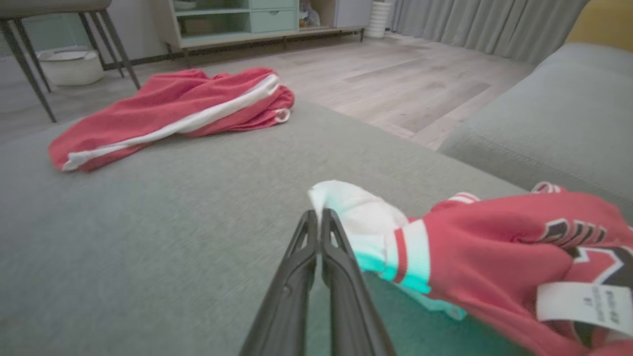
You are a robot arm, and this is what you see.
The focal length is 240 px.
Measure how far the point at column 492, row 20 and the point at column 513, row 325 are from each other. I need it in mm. 3648
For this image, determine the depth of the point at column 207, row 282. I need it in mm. 152
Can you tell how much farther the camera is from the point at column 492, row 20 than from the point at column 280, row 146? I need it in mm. 2278
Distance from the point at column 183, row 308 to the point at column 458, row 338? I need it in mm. 157
